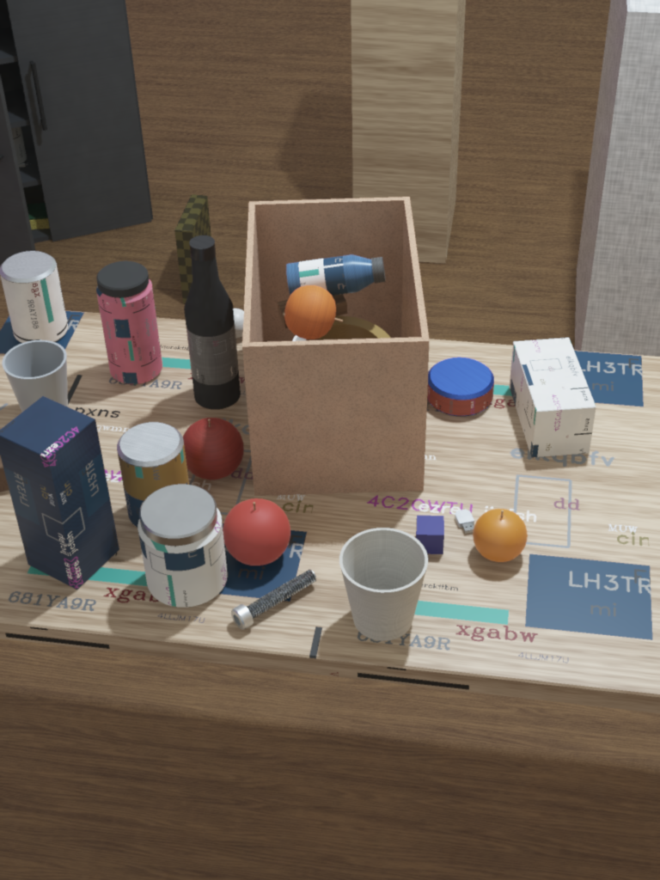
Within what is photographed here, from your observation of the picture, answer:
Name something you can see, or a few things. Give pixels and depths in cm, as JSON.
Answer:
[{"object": "bolt", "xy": [271, 599], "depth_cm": 136.5}]

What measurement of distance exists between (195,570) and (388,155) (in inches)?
73.29

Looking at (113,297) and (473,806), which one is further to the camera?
(473,806)

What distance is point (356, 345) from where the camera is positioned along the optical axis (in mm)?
1369

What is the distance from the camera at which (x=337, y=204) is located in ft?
5.22

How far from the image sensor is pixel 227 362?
1.59 m

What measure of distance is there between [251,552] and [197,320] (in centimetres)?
31.8

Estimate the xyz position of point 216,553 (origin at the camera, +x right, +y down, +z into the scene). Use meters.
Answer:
(-0.120, 0.120, 1.351)

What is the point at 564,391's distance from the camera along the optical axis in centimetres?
153.0

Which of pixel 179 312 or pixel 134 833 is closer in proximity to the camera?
pixel 134 833

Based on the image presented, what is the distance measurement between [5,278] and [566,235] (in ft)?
6.28

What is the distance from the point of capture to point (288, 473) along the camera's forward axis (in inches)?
58.60

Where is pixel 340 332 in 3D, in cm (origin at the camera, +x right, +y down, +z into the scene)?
(1.3, -13.1, 155.2)

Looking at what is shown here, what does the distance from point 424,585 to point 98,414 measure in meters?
0.50

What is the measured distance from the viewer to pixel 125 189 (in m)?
3.26

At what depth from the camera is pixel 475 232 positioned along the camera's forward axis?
3279 mm

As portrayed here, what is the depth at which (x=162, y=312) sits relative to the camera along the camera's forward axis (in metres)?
3.04

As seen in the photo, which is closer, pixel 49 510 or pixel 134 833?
pixel 49 510
